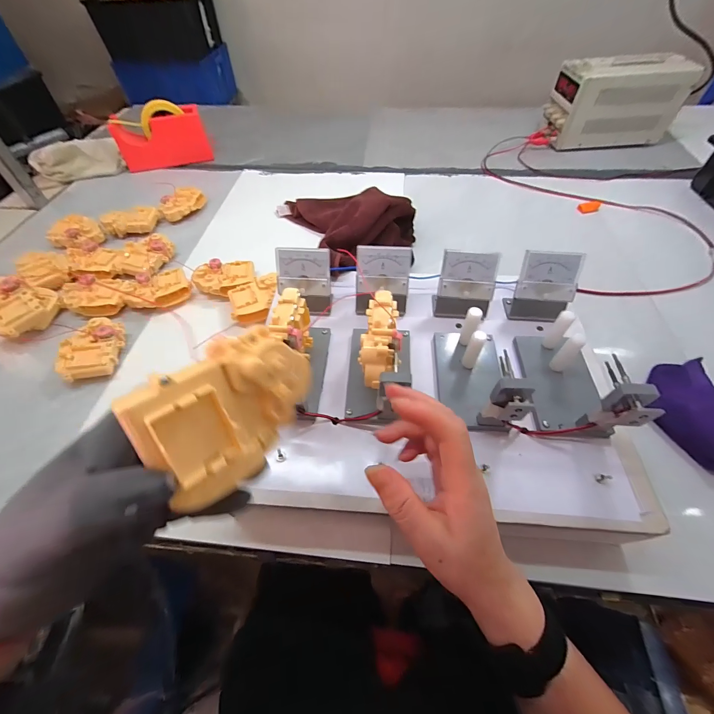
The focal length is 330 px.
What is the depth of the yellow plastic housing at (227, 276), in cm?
54.1
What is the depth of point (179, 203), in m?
0.659
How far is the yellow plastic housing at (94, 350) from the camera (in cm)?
45.5
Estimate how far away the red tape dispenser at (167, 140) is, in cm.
79.5
